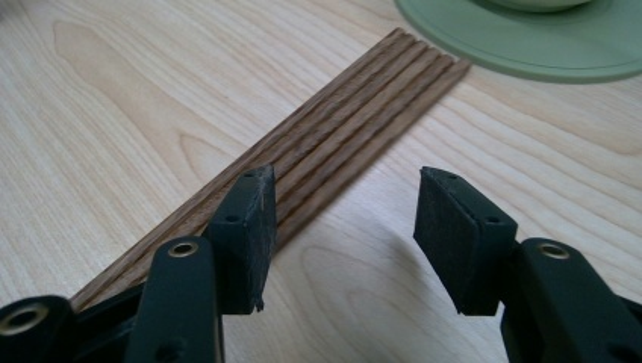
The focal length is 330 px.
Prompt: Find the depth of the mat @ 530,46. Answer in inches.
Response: 6.4 in

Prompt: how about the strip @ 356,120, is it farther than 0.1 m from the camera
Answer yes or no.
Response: Yes

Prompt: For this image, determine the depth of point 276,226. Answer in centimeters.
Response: 11.6 cm

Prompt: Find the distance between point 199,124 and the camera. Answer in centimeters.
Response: 14.8 cm

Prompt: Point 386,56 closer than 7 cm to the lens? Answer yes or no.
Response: No

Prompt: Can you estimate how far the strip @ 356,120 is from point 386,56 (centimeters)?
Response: 4.2 cm

